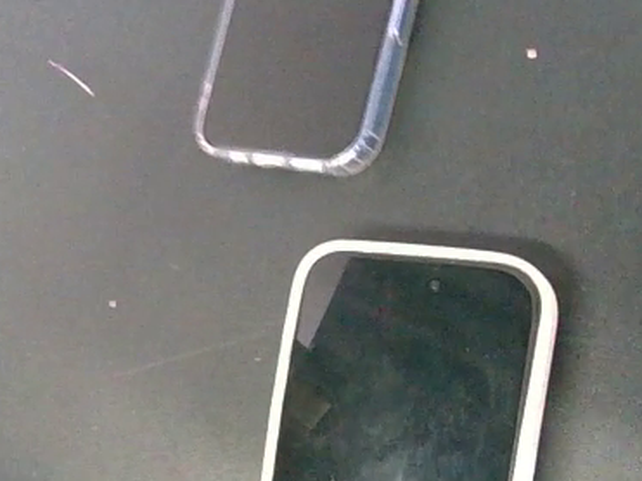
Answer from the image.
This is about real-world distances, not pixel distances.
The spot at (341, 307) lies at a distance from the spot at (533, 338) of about 2 inches.
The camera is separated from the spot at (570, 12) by 8 inches.
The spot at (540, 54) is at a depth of 8 inches.
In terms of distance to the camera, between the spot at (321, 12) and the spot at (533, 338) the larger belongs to the spot at (321, 12).
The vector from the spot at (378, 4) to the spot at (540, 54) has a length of 2 inches.
